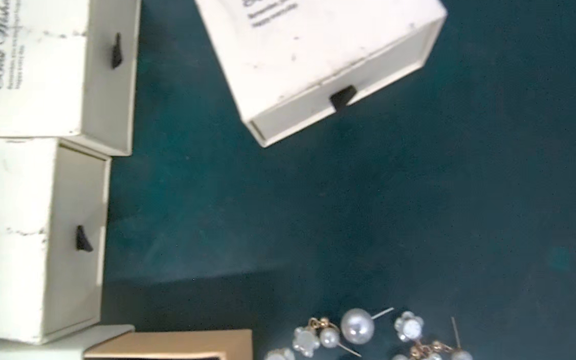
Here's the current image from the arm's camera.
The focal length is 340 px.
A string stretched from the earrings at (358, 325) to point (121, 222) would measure 12 centimetres.
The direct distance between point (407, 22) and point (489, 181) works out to 7 centimetres.
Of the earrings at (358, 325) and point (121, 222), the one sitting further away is point (121, 222).
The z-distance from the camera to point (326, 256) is 16 centimetres.
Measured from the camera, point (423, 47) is 15 centimetres away.
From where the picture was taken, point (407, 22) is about 13 centimetres away.
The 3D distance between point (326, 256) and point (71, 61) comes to 14 centimetres.
